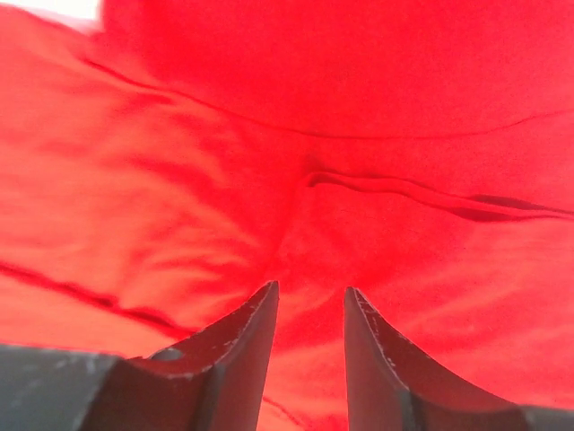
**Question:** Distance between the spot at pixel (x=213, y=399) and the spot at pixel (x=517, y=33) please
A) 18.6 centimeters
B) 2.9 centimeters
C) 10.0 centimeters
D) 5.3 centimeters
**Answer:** A) 18.6 centimeters

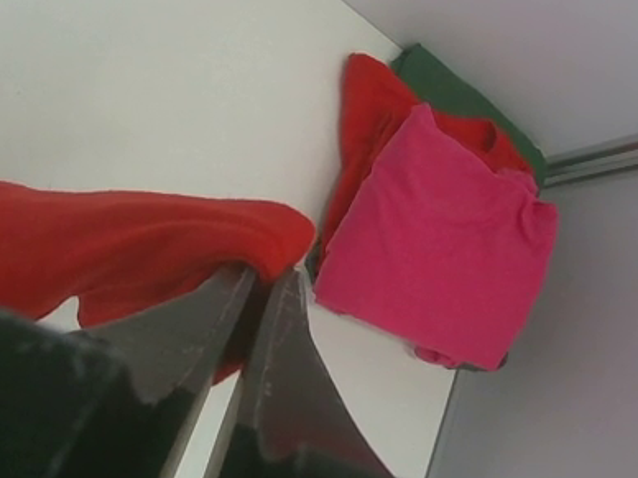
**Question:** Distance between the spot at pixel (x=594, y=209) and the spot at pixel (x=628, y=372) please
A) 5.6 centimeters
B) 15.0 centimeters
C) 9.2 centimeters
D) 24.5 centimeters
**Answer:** B) 15.0 centimeters

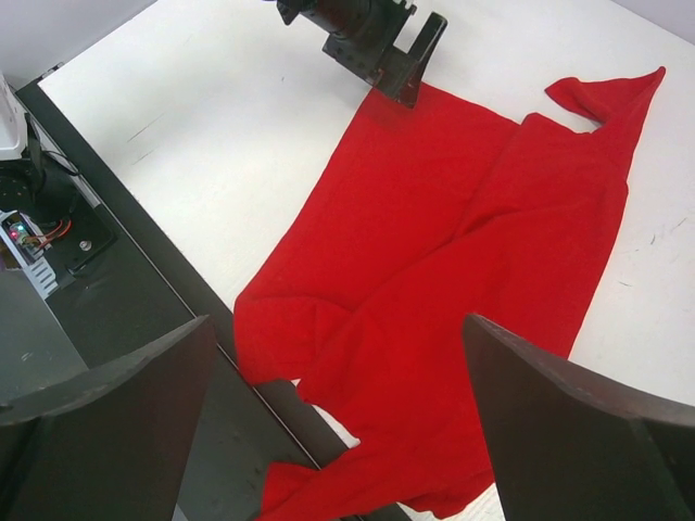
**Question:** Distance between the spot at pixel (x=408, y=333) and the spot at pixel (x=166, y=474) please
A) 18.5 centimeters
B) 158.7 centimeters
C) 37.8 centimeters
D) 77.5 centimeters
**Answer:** C) 37.8 centimeters

